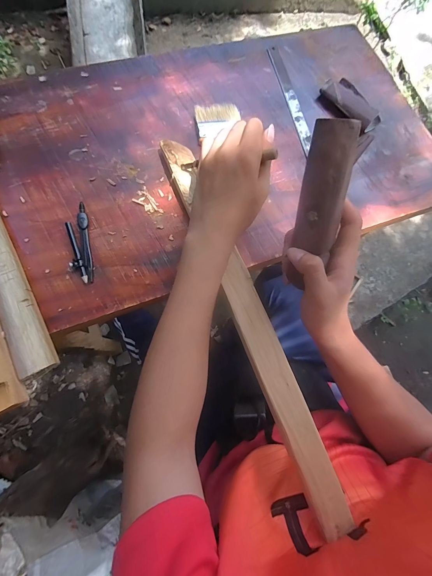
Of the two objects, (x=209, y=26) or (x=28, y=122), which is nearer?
(x=28, y=122)

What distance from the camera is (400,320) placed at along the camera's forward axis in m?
1.355

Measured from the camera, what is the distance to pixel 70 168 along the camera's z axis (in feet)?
1.222

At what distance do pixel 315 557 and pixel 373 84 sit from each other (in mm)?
682

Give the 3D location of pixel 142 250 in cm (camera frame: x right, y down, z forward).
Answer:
(-9.6, -4.9, 35.0)

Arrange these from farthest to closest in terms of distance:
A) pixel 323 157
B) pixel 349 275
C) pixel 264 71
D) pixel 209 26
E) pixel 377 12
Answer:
pixel 209 26 → pixel 377 12 → pixel 264 71 → pixel 349 275 → pixel 323 157

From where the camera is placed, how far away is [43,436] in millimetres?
1061

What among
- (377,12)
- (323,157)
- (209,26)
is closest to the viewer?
(323,157)

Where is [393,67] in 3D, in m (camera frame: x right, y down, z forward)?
(1.256, -1.555, 1.890)

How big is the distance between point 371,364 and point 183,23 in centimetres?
253.1

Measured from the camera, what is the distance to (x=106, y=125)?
1.306ft

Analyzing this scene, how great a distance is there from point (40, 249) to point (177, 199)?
0.613 ft

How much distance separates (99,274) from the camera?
13.15 inches

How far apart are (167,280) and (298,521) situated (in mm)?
317

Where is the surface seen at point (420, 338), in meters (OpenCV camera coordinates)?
(1.060, 0.262, 1.388)

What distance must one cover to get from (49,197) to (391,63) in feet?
8.508

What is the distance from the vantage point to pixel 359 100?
441 millimetres

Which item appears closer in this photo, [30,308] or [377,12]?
[30,308]

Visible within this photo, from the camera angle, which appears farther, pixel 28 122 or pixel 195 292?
pixel 28 122

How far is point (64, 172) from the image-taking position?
37.0cm

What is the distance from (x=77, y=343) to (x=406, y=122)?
2.639ft

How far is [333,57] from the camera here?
490mm

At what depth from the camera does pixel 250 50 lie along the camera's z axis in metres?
0.471
